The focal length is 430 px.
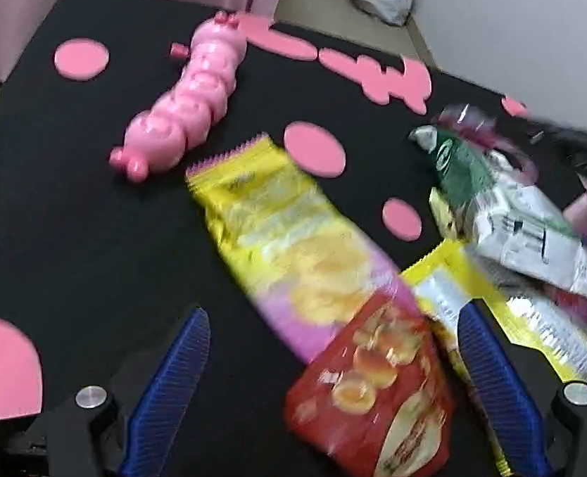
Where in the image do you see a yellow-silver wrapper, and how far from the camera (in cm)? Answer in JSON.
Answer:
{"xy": [519, 318], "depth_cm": 18.7}

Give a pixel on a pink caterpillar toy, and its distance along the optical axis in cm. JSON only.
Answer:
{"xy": [188, 100], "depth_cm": 21.9}

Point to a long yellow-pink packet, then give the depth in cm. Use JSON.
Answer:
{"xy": [291, 240], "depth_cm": 20.1}

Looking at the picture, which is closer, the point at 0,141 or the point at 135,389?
the point at 135,389

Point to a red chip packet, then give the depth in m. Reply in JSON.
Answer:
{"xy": [375, 402], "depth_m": 0.154}

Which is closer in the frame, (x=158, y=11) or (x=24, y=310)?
(x=24, y=310)

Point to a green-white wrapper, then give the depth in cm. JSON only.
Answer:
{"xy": [512, 212], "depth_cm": 18.6}

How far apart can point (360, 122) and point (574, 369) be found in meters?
0.22

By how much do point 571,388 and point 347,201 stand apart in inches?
7.48

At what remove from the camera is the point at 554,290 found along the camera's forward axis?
0.19 metres

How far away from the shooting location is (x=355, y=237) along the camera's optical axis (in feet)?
0.67

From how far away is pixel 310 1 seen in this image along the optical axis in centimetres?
154.7

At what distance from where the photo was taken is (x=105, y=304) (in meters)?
0.16

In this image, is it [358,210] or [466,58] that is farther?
[466,58]

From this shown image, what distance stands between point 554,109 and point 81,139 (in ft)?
3.28

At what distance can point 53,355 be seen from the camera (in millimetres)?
142

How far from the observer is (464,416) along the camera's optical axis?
186mm

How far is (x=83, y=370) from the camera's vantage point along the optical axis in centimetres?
14.4

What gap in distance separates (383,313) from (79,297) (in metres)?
0.13

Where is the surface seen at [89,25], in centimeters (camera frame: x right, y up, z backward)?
(-15.7, 15.4, -26.8)

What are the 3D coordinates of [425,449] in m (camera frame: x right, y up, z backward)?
(0.049, -0.084, -0.149)

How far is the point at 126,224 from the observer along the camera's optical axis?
0.618 ft
